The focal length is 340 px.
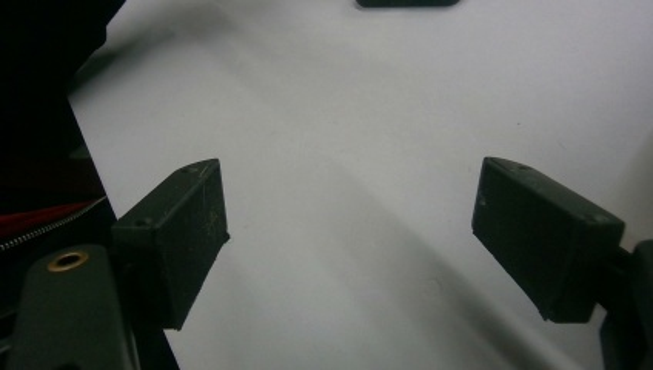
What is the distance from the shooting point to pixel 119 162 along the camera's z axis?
0.228 metres

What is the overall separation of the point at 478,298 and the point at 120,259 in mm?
115

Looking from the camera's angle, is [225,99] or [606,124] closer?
[606,124]

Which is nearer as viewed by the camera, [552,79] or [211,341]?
[211,341]

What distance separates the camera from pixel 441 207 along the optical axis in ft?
0.478

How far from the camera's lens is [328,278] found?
0.470ft

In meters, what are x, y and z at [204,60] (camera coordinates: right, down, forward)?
(-0.098, -0.099, 0.267)

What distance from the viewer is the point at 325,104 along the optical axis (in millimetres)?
202

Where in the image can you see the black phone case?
[407,2]

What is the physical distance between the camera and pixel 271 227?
0.165 meters

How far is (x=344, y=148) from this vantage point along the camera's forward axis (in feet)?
0.588

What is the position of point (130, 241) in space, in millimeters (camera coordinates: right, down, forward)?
(-39, 11, 66)

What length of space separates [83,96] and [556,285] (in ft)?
1.169

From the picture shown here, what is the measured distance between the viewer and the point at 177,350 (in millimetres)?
145

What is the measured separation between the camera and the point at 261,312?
5.66 inches

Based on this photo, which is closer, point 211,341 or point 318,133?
point 211,341

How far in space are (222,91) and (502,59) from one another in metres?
0.179

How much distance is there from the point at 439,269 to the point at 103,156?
0.235m
